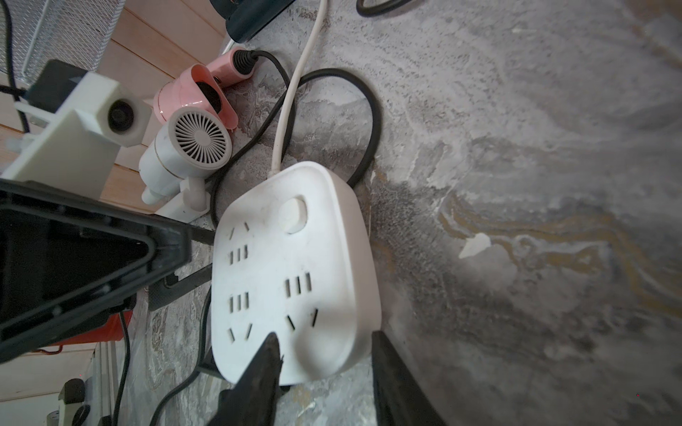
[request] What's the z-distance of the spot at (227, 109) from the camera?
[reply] 28.4 centimeters.
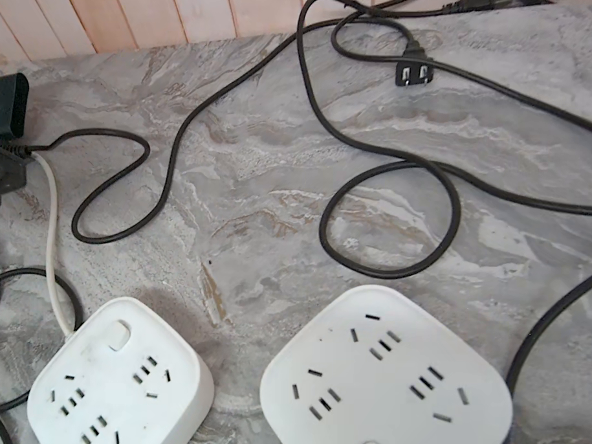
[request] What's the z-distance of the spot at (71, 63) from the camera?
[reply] 53.4 centimeters.
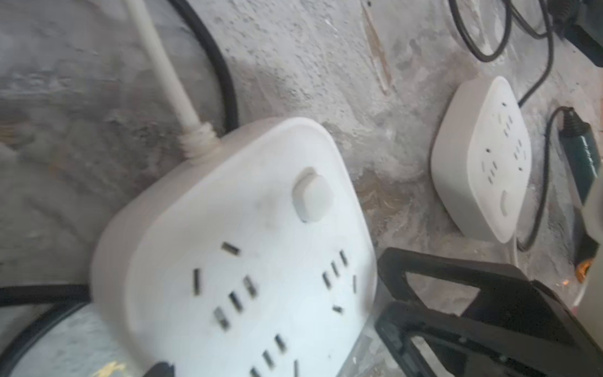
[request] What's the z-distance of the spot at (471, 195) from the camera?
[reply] 23.2 centimeters.
